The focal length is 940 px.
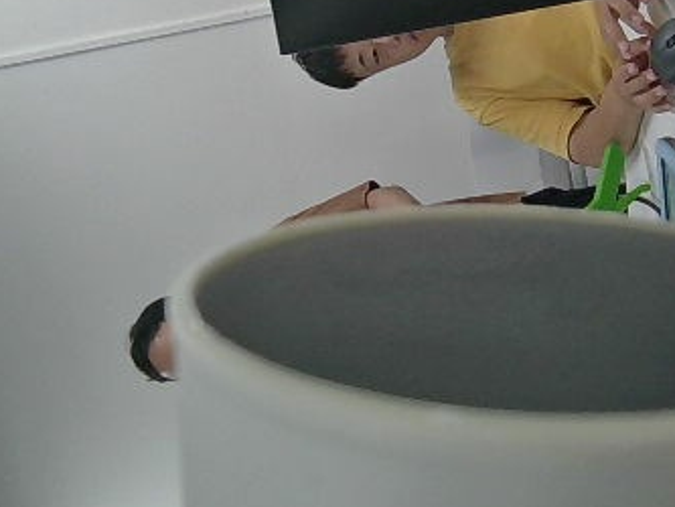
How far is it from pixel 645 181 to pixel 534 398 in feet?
4.412

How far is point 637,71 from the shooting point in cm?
117.7

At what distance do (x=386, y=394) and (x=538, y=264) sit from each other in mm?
33

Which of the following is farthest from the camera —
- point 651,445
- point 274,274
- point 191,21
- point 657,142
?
point 191,21

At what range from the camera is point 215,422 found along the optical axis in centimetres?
9.8

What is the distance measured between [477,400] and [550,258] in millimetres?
27

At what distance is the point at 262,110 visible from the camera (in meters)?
2.768

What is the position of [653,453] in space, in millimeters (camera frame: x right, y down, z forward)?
(28, 18, 82)

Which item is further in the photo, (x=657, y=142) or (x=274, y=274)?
(x=657, y=142)

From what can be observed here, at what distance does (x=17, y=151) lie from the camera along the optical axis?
9.209ft

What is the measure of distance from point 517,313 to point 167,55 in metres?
2.639

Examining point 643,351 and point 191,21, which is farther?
point 191,21

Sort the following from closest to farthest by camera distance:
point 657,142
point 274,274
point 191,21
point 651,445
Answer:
point 651,445, point 274,274, point 657,142, point 191,21

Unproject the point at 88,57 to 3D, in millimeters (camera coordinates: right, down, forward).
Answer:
(-704, -555, 2676)

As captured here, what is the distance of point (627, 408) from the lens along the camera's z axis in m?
0.154

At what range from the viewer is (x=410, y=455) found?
0.084 m

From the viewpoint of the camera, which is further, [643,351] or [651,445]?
[643,351]

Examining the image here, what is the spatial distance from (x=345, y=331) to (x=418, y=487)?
0.067 metres

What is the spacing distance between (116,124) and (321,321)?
107.67 inches

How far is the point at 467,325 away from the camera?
0.155 metres

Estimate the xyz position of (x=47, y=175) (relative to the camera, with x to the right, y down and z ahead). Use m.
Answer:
(-0.857, -0.235, 2.849)

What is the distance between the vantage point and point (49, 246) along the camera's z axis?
2.963 m

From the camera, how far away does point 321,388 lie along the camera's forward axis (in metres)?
0.090
